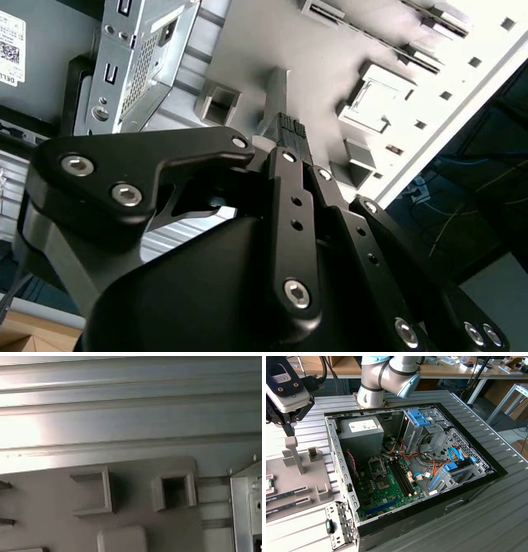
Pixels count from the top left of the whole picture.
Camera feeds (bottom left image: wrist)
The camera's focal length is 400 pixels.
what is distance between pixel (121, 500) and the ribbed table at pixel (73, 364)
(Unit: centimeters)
roughly 14 centimeters
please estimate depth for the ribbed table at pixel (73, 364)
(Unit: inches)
roughly 15 inches
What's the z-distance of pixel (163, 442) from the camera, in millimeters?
roughly 375 millimeters
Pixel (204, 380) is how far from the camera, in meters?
roughly 0.39 meters
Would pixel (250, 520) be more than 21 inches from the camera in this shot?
no
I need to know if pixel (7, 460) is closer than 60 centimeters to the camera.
yes
